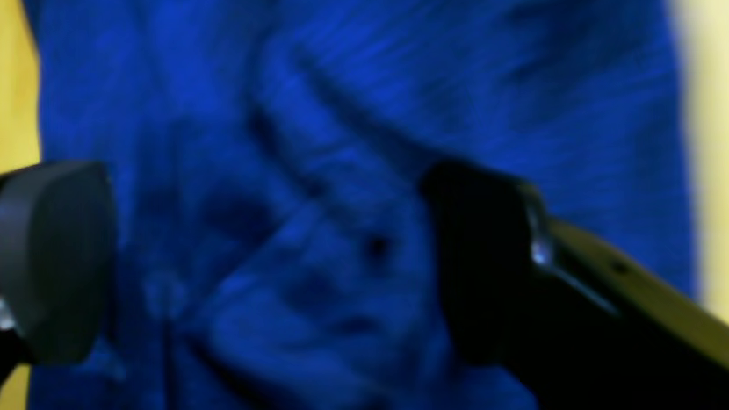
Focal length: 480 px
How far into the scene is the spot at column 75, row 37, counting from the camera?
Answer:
5.2 inches
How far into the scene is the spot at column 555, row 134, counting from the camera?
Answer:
5.0 inches
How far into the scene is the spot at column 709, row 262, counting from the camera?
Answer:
4.8 inches
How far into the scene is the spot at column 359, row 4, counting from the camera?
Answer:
4.9 inches
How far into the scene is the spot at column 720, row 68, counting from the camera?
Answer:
4.9 inches
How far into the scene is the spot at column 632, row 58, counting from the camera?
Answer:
5.0 inches
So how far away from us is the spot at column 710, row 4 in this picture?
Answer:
4.9 inches
